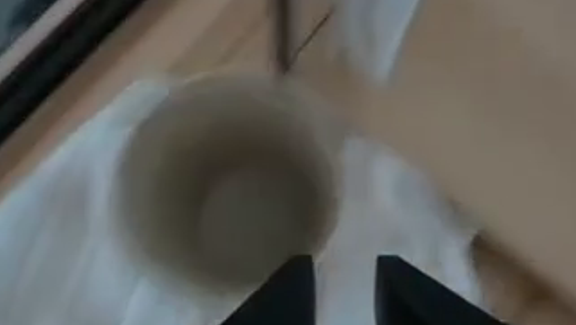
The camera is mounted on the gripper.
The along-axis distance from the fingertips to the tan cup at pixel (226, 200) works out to 0.228m.
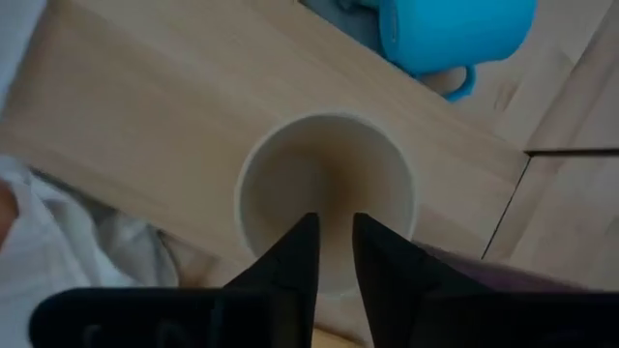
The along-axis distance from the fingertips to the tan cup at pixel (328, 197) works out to 0.090m.
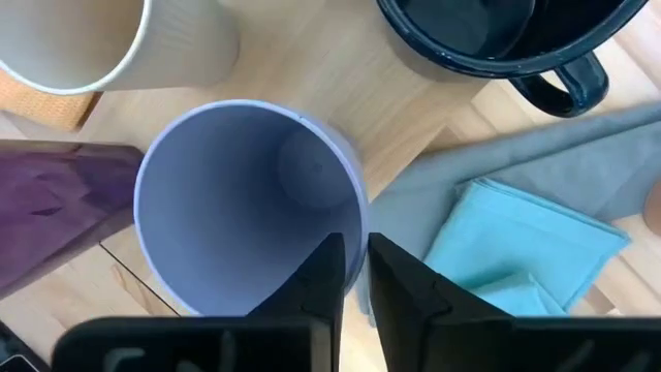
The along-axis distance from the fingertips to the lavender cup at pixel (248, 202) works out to 0.058m.
